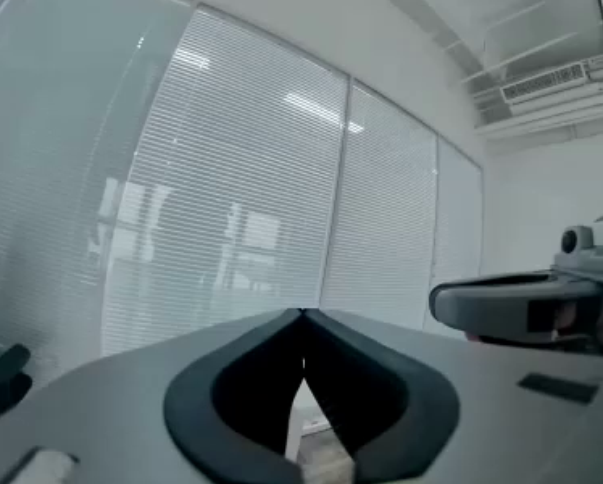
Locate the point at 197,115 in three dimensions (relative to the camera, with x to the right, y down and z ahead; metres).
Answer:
(-0.500, -0.586, 0.990)

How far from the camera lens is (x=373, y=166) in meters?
1.534

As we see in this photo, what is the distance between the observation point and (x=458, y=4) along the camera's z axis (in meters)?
1.295

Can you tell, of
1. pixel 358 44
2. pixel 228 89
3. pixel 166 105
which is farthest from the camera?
pixel 358 44

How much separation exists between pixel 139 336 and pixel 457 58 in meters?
3.686

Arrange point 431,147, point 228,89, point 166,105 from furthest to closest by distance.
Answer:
1. point 431,147
2. point 228,89
3. point 166,105

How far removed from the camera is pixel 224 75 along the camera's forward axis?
3.344ft

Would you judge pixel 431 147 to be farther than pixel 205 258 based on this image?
Yes

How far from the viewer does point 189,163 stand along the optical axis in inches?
39.59

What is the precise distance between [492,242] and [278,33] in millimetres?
3139

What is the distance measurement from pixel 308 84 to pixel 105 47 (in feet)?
3.697

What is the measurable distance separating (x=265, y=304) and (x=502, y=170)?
10.326 ft

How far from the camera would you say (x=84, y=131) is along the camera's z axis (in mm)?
758

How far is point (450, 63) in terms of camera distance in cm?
206.9

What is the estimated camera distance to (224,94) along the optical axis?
40.74 inches

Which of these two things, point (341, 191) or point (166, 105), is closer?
point (166, 105)

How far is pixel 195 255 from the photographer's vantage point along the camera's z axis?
3.503 feet

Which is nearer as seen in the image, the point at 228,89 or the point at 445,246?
the point at 228,89

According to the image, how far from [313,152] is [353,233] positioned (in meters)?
0.549

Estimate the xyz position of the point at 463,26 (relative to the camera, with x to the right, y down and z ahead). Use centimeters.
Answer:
(160.9, -197.7, 150.1)

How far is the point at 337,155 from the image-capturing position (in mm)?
1389

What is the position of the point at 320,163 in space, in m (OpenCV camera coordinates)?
(0.108, -0.446, 1.336)

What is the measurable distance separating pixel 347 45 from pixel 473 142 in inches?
76.11
